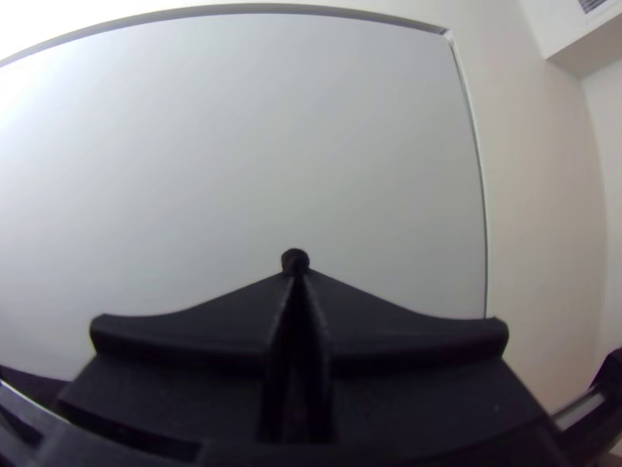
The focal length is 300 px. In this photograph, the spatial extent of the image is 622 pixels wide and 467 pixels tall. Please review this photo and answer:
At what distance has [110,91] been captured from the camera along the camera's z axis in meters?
0.531

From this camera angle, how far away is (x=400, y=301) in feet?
2.211

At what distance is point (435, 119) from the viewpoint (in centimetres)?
69.9

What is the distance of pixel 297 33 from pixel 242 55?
15.8cm

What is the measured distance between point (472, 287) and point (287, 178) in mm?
568

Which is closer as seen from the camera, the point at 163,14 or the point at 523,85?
the point at 163,14

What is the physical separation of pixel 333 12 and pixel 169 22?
0.446m

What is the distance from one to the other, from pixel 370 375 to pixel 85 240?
709 mm

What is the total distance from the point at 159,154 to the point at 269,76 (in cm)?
30.8

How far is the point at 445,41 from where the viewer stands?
2.362 ft

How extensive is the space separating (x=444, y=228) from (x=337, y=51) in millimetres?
525

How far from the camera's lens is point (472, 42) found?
0.743 m

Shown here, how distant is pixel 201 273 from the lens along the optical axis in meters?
0.584

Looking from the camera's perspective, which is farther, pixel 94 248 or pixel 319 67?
pixel 319 67

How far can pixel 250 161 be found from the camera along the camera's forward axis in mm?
603

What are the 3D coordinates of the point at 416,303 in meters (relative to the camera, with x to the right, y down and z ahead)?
(0.257, 0.175, 0.683)

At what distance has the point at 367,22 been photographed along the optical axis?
0.664 meters

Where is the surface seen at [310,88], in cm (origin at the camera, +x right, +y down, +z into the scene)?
(0.1, -33.3, 63.0)

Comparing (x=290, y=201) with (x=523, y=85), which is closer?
(x=290, y=201)

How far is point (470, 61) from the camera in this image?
73.4cm

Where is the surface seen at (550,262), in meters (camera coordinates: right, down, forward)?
(0.843, 0.133, 0.792)
